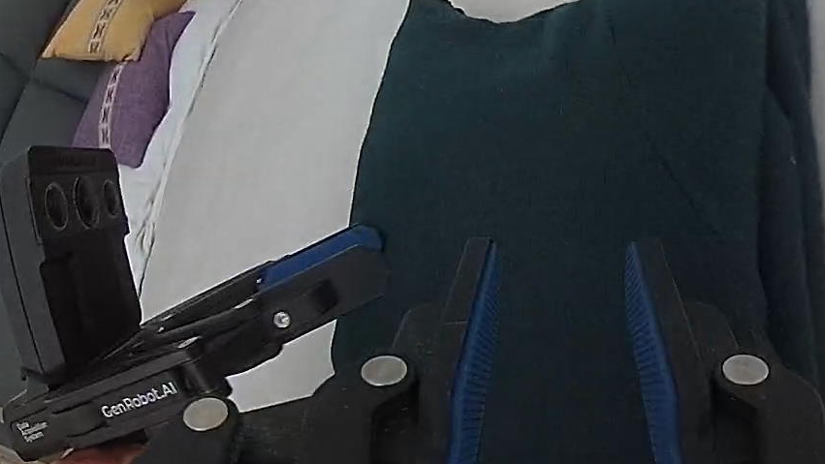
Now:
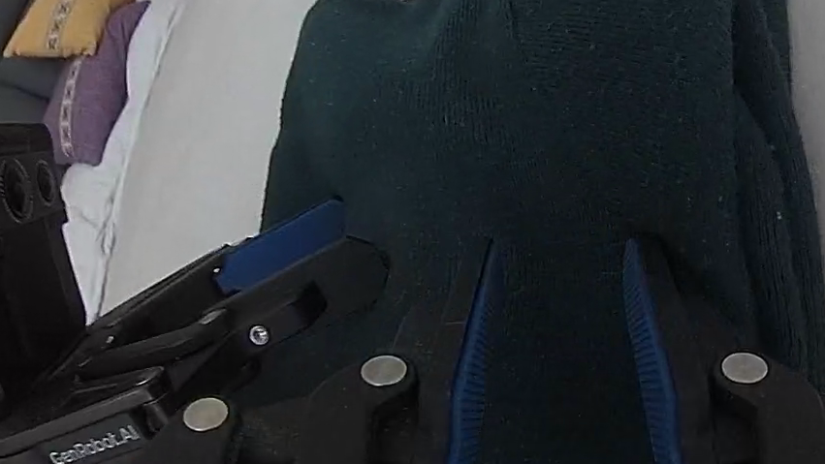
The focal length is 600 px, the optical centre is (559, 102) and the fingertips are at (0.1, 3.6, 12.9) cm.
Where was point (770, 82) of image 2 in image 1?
[794, 112]
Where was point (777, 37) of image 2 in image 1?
[801, 72]
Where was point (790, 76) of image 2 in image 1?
[809, 104]
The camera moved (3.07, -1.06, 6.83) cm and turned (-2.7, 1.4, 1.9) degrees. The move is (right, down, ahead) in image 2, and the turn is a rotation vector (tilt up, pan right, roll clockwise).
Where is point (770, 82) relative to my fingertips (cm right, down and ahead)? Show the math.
Match in image 1: (794, 112)
Lens distortion: small
Without the rotation = (794, 112) rotated by (2.7, -1.4, -1.9) degrees = (777, 76)
Parallax in x = 777 − 770 = 7 px, too small to triangulate
Estimated depth ≈ 13.8 cm
Right of the camera ≈ 5.1 cm
Down from the camera ≈ -0.5 cm
Offset = (right, down, depth) − fingertips = (5.1, -0.5, 13.8) − (0.1, 3.6, 12.9) = (5.0, -4.1, 0.9) cm
Would the fingertips close on that exact spot? no
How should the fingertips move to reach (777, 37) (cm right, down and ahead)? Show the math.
Match in image 1: (801, 72)
Lens distortion: small
Without the rotation = (801, 72) rotated by (2.7, -1.4, -1.9) degrees = (783, 36)
Parallax in x = 783 − 777 = 6 px, too small to triangulate
Estimated depth ≈ 15.8 cm
Right of the camera ≈ 6.0 cm
Down from the camera ≈ -1.8 cm
Offset = (right, down, depth) − fingertips = (6.0, -1.8, 15.8) − (0.1, 3.6, 12.9) = (5.9, -5.4, 2.9) cm
Would the fingertips close on that exact spot? no
